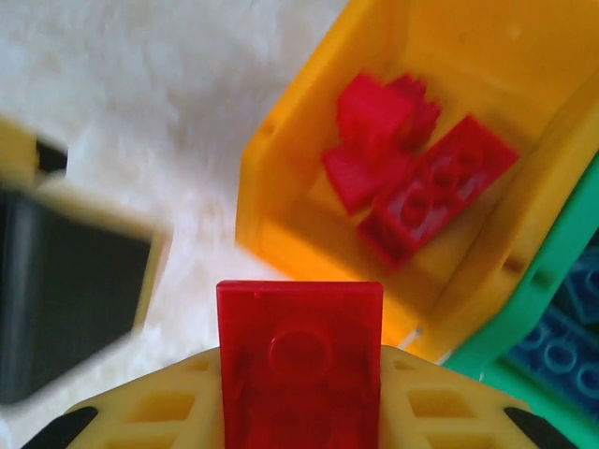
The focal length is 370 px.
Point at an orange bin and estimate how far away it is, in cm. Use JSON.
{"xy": [512, 63], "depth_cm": 20.7}
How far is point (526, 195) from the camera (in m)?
0.153
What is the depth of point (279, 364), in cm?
7.4
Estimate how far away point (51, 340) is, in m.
0.095
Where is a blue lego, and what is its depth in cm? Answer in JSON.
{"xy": [558, 354], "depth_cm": 16.9}
